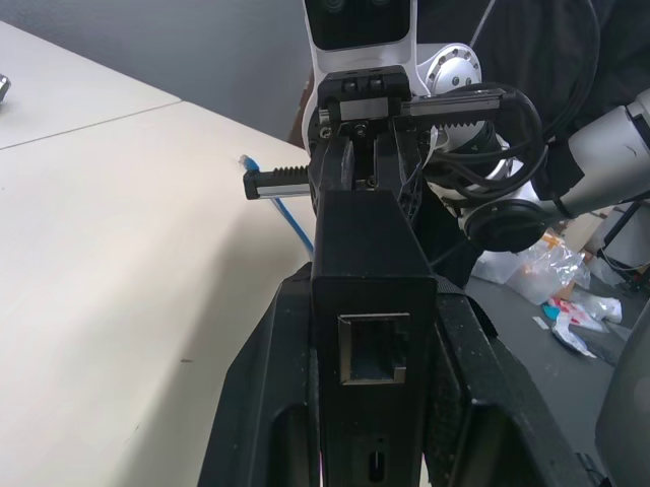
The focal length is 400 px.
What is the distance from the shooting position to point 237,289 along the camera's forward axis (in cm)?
28.4

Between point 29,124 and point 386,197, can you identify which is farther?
point 29,124

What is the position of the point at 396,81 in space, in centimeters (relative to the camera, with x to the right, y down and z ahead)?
(2.9, -6.5, 16.0)

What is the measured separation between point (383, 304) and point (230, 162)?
445 mm

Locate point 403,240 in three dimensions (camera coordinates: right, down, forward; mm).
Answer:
(15, -1, 75)

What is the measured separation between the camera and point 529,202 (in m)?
0.321

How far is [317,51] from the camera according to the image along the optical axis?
0.170 m

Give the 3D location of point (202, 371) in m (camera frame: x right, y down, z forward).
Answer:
(-0.066, 0.068, 0.213)

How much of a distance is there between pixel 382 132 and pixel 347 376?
116mm

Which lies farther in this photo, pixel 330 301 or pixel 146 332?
pixel 146 332

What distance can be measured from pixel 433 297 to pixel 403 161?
0.274 ft

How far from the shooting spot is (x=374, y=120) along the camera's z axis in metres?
0.164

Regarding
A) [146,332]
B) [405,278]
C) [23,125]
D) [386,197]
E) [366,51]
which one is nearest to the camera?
[405,278]

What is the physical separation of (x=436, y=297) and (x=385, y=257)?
1.1 centimetres

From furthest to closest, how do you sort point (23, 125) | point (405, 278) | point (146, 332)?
point (23, 125)
point (146, 332)
point (405, 278)

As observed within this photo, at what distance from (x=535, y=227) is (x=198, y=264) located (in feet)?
0.875

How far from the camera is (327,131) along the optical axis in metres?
0.170

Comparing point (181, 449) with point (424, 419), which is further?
point (181, 449)

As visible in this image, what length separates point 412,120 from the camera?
0.536ft

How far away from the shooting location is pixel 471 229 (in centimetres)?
34.3

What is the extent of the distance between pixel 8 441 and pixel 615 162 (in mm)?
380

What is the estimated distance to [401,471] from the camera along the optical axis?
0.073 m

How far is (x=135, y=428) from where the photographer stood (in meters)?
0.175
